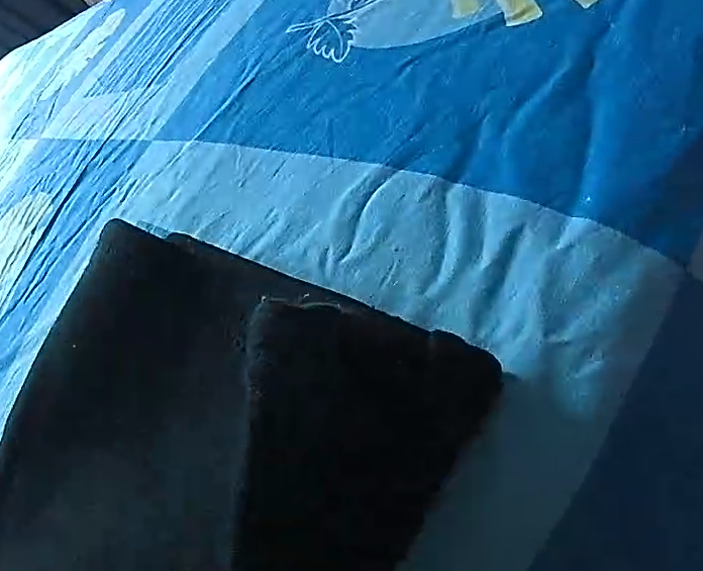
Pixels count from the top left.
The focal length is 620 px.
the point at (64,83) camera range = 21.3 in
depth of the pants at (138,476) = 5.7 in
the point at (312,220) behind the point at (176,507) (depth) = 1.7 in
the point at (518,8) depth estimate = 7.2 in
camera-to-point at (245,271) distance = 6.3 in
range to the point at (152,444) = 5.8 in
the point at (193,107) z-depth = 11.0 in
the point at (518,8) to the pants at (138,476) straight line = 7.1 in
